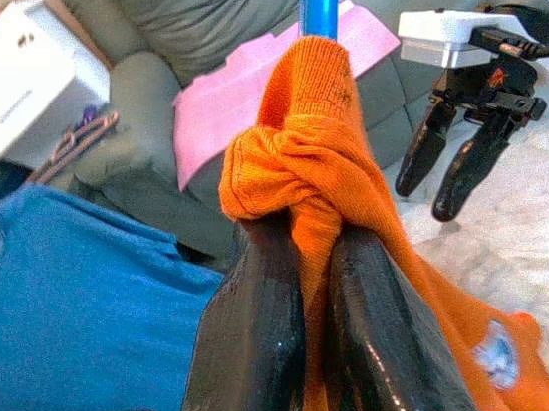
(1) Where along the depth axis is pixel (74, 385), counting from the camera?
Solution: About 63 centimetres
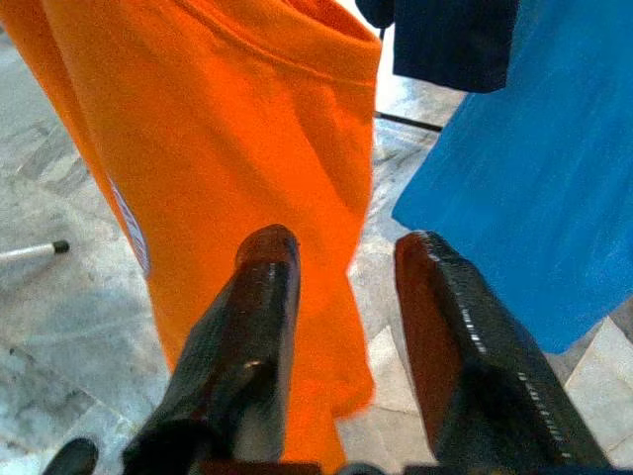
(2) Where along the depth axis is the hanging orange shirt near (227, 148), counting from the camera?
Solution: About 14 centimetres
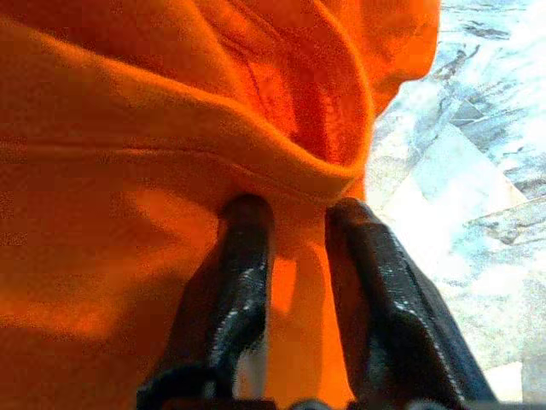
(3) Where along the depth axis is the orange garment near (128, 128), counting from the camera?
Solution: About 7 centimetres
